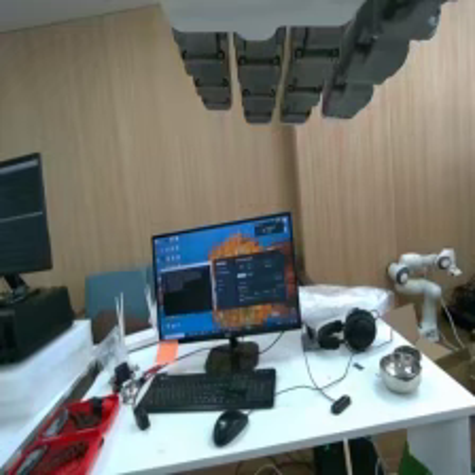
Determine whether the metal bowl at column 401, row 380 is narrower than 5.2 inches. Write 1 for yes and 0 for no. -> 1
